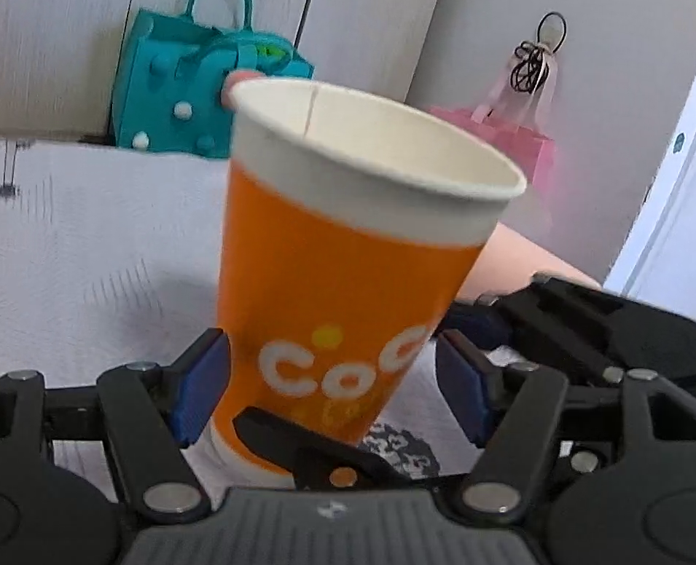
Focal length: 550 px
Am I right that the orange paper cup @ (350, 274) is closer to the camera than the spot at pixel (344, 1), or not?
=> Yes.
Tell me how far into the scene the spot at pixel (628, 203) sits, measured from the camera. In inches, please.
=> 33.4 in.
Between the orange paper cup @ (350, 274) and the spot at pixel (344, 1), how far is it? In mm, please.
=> 1045 mm.
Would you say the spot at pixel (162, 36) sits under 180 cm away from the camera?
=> Yes.
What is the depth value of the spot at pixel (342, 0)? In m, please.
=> 1.010 m.
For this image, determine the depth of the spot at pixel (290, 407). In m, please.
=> 0.170 m.
